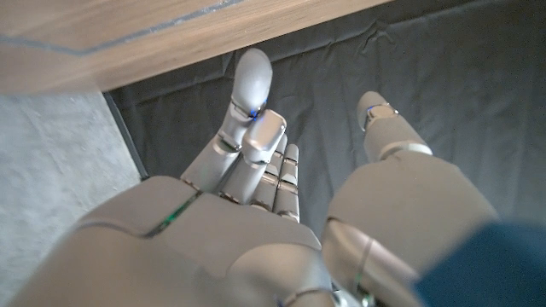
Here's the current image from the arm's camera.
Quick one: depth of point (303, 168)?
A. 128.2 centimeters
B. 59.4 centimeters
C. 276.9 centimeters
B
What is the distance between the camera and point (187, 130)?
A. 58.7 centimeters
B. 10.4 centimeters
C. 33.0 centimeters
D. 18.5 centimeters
A
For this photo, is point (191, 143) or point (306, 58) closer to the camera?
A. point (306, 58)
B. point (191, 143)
A
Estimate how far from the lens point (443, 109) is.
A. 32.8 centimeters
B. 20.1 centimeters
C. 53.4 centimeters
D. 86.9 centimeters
C
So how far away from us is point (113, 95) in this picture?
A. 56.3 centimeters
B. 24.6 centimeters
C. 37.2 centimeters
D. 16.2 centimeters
A
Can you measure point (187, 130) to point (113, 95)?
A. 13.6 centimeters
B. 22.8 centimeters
B
